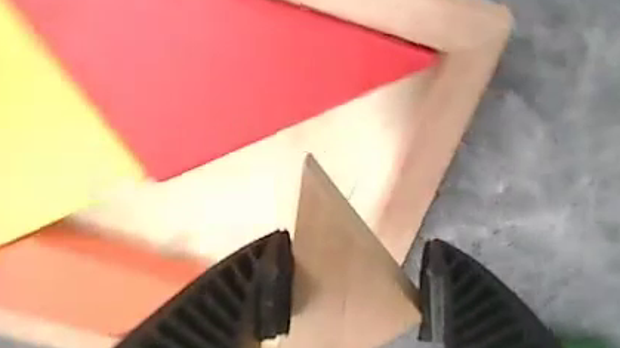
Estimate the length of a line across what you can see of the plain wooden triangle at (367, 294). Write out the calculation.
Physical size ≈ 2.4 cm
Opposite edges: (295, 279), (418, 306)
Apparent size = √((418 - 295)² + (306 - 279)²) = 126 px
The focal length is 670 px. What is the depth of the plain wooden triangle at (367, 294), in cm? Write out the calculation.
Distance = focal length × physical size / apparent size = 670 × 2.4 / 126 = 12.8 cm
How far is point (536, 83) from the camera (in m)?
0.144
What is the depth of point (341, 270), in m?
0.121
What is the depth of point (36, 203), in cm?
15.7
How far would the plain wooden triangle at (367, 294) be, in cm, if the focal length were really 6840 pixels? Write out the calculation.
Distance = focal length × physical size / apparent size = 6840 × 2.4 / 126 = 130.3 cm
